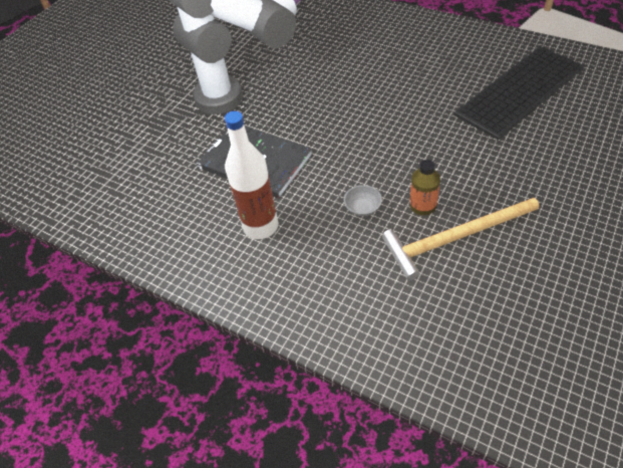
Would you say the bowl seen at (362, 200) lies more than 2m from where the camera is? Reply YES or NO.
NO.
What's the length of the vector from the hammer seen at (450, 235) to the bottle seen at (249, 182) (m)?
0.41m.
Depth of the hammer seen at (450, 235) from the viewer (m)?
1.12m.
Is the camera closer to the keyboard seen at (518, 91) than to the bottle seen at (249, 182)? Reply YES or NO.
NO.
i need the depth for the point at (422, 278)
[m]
1.09m.
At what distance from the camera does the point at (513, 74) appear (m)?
1.41m.
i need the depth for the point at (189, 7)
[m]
1.19m.
